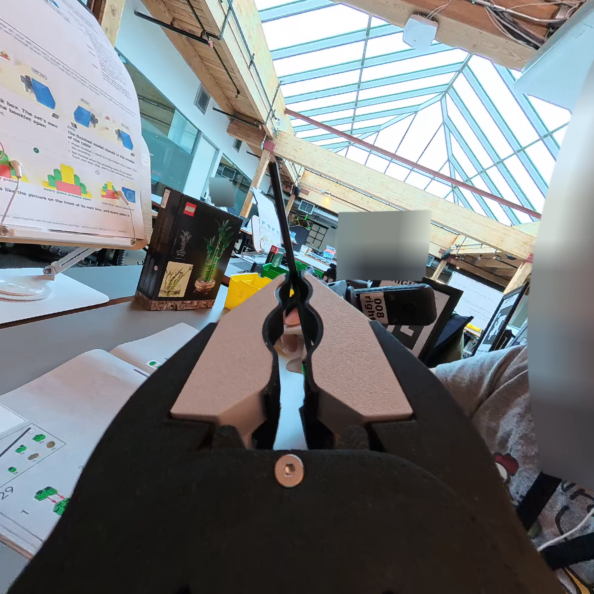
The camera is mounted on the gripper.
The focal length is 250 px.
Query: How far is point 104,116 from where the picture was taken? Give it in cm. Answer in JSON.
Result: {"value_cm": 41.5}
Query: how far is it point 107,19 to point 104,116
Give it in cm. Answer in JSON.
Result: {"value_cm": 313.8}
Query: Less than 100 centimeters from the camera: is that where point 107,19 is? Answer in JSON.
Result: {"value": false}
